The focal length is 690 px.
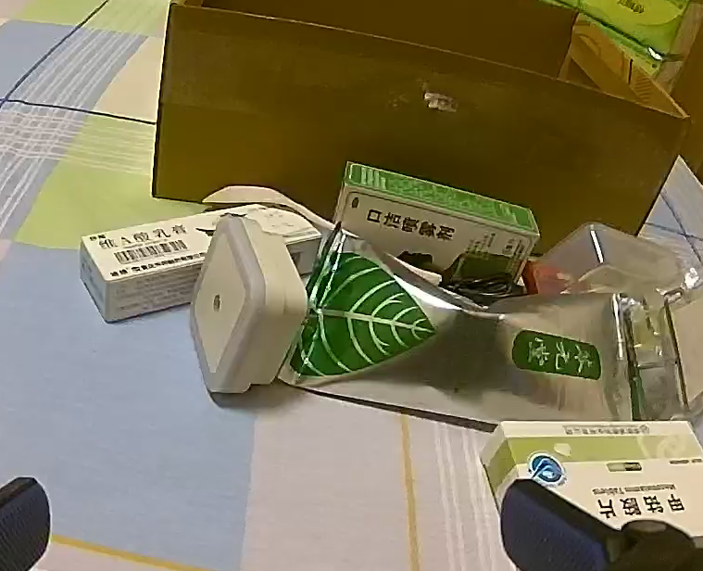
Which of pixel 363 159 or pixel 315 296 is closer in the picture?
pixel 315 296

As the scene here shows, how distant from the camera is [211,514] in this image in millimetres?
256

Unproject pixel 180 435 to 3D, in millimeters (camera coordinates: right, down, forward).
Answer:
(-73, 64, 281)

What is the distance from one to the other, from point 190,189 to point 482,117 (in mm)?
178

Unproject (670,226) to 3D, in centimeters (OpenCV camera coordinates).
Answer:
(28.5, -5.3, 56.2)

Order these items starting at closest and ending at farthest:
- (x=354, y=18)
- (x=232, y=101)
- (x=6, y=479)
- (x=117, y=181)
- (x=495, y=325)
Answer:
(x=6, y=479), (x=495, y=325), (x=232, y=101), (x=117, y=181), (x=354, y=18)

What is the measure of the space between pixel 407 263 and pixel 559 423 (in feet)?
0.376

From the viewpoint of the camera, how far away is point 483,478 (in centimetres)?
30.3

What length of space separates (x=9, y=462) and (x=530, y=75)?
0.329m

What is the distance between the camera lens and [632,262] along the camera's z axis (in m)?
0.347

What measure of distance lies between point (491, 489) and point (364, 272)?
0.118 meters

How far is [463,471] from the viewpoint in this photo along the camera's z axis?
304mm

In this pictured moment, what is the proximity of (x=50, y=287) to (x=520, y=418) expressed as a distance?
0.806 ft

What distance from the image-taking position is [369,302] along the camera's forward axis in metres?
0.316

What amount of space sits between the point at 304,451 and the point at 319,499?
0.025 m

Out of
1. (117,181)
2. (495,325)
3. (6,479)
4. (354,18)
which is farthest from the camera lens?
(354,18)

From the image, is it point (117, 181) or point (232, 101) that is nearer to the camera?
point (232, 101)

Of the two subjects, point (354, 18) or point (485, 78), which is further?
point (354, 18)

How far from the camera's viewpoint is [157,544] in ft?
0.787

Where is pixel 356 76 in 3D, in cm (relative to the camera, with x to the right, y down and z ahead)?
(0.4, -11.3, 36.0)

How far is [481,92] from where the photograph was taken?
371mm

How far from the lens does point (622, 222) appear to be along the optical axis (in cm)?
44.2

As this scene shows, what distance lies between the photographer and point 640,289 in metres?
0.338
